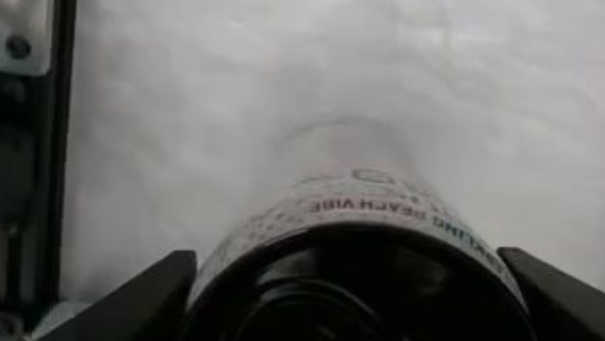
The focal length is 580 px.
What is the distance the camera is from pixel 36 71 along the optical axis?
21.5cm

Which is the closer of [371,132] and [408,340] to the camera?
[408,340]

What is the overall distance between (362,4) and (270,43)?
0.039 m

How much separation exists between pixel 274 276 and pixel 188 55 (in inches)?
6.47

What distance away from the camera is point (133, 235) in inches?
9.85

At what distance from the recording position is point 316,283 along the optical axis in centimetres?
8.4

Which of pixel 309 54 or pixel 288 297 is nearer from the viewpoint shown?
pixel 288 297

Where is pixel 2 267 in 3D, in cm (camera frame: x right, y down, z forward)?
(-13.0, 4.2, 24.1)

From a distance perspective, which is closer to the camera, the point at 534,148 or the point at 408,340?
the point at 408,340

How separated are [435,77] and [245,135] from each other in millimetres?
79

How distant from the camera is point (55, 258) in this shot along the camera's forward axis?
0.820 feet

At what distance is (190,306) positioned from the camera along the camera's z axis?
0.085 m

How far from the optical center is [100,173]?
0.245 meters

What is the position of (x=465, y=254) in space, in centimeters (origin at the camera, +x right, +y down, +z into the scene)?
(2.3, 1.2, 8.4)

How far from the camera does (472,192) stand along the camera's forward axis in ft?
0.768

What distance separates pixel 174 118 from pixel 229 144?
0.025 m

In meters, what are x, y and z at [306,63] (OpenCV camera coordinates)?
(0.001, -0.042, 0.228)

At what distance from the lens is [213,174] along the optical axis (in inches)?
9.50

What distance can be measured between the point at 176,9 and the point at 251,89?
4.3cm

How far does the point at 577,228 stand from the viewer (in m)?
0.234
